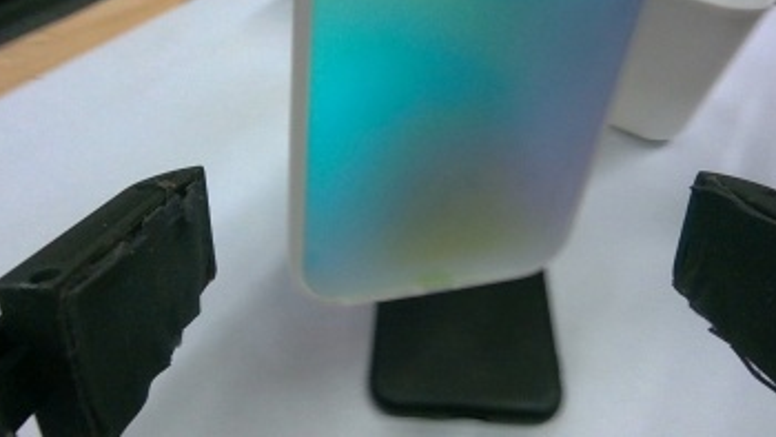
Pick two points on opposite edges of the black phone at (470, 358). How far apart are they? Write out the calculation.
Real size ≈ 7.8 cm
Endpoints: (369, 375), (555, 344)
Apparent size = √((555 − 369)² + (375 − 344)²) = 189 px
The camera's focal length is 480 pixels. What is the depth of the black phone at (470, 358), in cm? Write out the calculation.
Depth = focal length × real size ÷ apparent size = 480 × 7.8 ÷ 189 = 19.8 cm
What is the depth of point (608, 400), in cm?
19.5
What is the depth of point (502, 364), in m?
0.194
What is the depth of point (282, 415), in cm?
19.1
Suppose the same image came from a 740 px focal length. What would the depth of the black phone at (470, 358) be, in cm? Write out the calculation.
Depth = focal length × real size ÷ apparent size = 740 × 7.8 ÷ 189 = 30.5 cm
